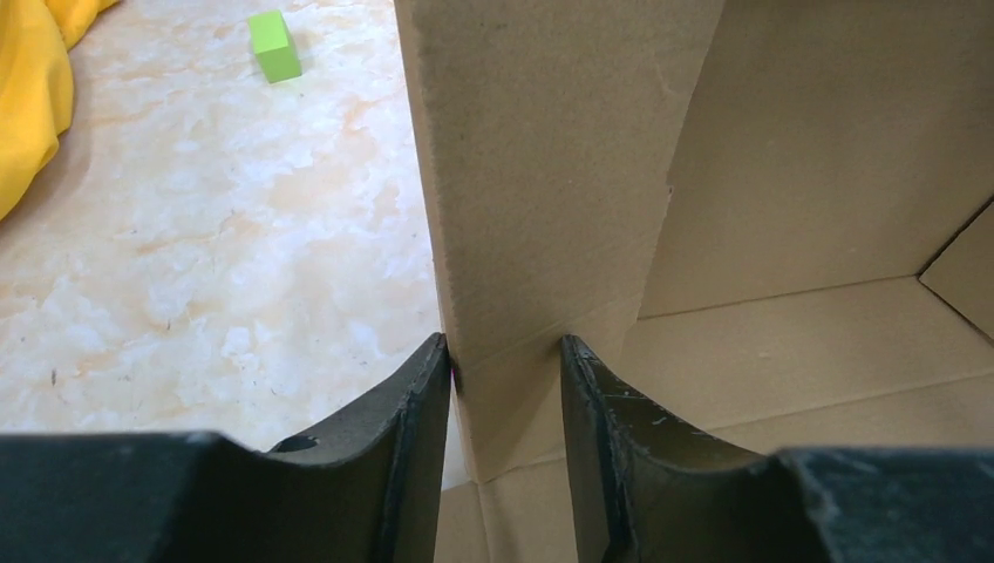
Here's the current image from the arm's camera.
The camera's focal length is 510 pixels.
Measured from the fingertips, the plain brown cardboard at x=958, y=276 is nine inches away.
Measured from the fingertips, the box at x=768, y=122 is four inches away.
